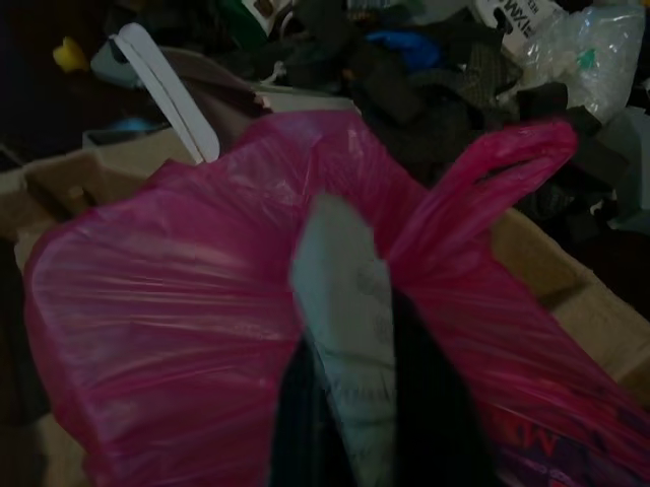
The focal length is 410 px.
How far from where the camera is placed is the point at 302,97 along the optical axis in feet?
0.943

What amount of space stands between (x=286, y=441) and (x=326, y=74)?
10.79 inches

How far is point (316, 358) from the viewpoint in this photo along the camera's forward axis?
0.068 m

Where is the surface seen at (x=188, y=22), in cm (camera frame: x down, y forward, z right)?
(-19.3, 36.6, -12.1)

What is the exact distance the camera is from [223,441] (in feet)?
0.308

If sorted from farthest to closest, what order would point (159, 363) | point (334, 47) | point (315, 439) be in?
point (334, 47) > point (159, 363) > point (315, 439)

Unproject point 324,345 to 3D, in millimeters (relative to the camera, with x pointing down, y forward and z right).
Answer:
(17, 65, 0)

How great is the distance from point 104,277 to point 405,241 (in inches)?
3.19

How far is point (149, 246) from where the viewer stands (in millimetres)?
114

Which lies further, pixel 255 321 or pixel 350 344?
pixel 255 321

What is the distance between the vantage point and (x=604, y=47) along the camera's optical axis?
31.1 centimetres

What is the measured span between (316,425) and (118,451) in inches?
2.21

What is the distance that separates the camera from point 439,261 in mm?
114

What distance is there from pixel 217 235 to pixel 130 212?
26 millimetres

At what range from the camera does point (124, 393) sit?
0.096 metres

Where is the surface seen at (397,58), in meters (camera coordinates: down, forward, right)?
(-0.113, 0.257, 0.047)

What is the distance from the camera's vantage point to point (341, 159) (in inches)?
4.82

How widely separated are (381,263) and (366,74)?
0.663 ft

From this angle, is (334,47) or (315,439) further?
(334,47)

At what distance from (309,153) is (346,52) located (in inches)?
6.84

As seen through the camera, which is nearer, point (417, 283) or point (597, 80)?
point (417, 283)

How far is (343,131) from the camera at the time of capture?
12.7 cm

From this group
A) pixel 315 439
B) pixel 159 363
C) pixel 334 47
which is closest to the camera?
pixel 315 439
